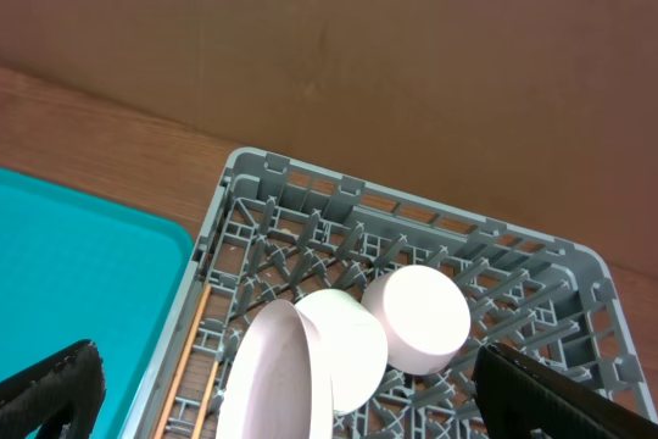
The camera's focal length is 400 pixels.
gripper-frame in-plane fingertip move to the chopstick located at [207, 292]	left 9.3 cm; down 18.9 cm
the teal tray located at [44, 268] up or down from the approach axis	down
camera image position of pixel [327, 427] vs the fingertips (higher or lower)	lower
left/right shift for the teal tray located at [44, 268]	left 27.7 cm
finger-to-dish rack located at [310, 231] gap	39.2 cm
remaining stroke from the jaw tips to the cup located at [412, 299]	26.4 cm
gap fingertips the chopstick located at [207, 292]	36.4 cm
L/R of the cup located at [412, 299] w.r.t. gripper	right
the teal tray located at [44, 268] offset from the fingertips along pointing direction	30.4 cm
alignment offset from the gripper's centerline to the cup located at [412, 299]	right 12.5 cm; down 17.4 cm
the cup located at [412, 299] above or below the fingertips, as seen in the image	above
